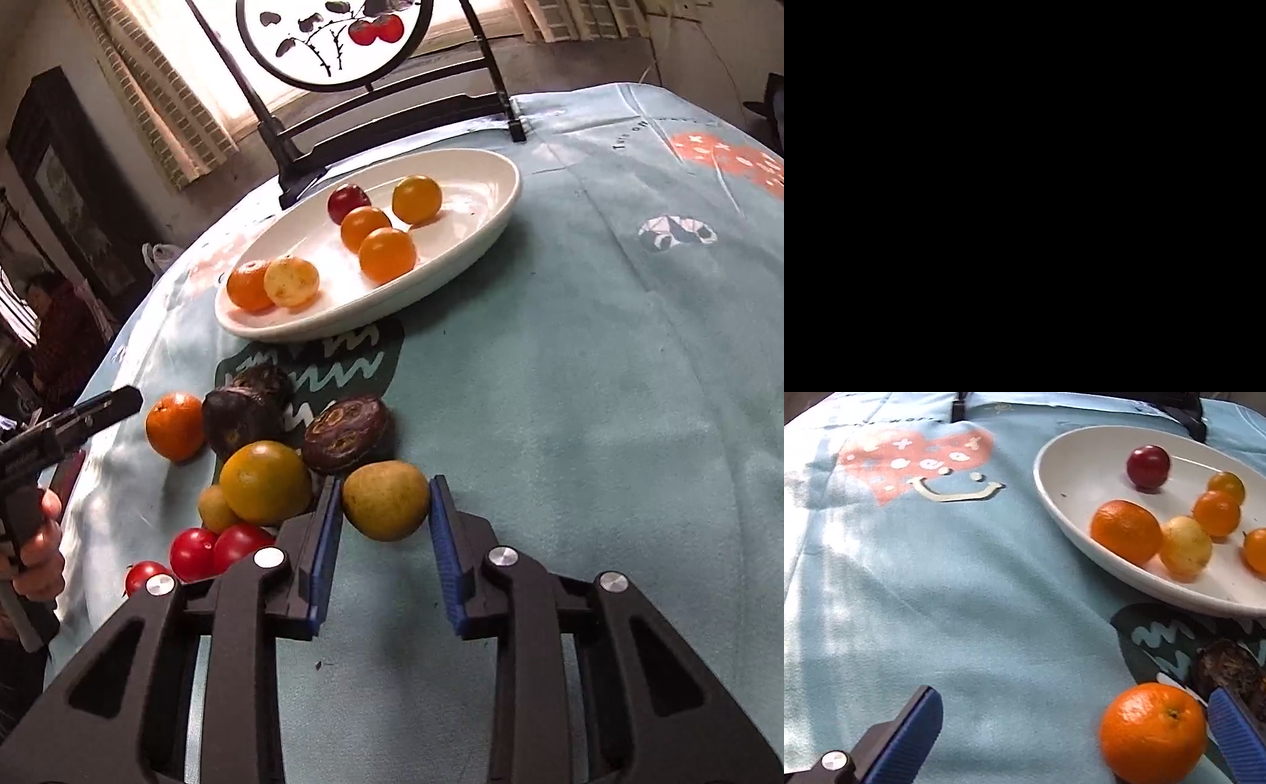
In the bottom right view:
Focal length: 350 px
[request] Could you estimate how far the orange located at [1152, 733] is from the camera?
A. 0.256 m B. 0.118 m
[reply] B.
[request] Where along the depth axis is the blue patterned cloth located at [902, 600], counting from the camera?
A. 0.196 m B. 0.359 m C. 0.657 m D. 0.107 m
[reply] A.
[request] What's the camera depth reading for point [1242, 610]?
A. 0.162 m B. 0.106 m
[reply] A.
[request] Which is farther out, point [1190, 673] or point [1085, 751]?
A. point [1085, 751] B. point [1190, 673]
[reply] B.
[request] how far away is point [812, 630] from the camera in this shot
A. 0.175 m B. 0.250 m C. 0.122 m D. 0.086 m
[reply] A.
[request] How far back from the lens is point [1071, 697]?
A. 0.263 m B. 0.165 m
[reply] B.
